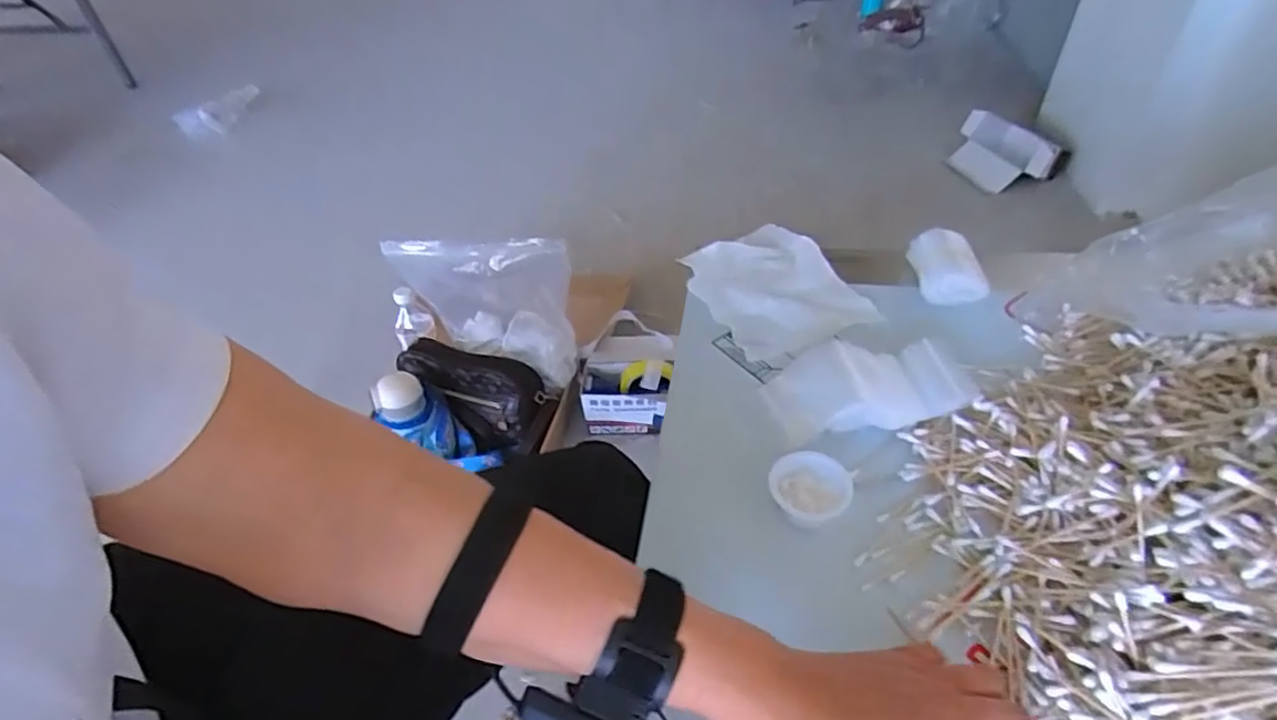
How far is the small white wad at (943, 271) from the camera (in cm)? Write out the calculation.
Endpoints: (931, 228), (962, 303)
True span ≈ 7.6 cm
Span in pixels = sqrt((962 - 931)^2 + (303 - 228)^2) = 81 px
Focal length ≈ 640 px
Depth = focal length * true span / span in pixels = 640 * 7.6 / 81 = 60.0 cm
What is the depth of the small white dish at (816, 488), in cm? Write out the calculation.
Endpoints: (767, 487), (853, 487)
True span ≈ 6.1 cm
Span in pixels = 853 - 767 = 86 px
Depth = focal length * true span / span in pixels = 640 * 6.1 / 86 = 45.4 cm
